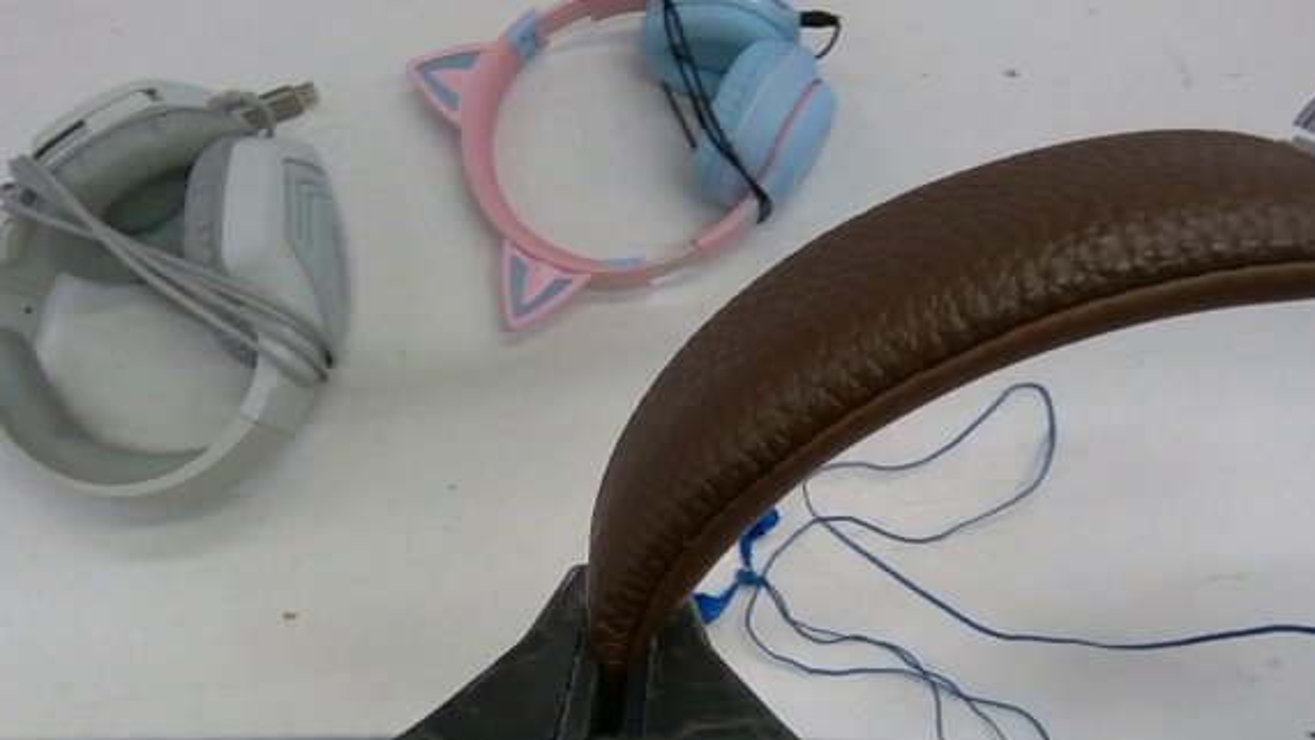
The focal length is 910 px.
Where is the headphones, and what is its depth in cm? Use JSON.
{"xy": [720, 24], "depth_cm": 47.1}
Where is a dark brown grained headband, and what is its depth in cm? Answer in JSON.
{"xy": [1018, 259], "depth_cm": 8.0}
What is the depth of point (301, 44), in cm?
54.0
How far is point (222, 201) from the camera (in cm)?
41.5
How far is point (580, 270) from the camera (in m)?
0.485
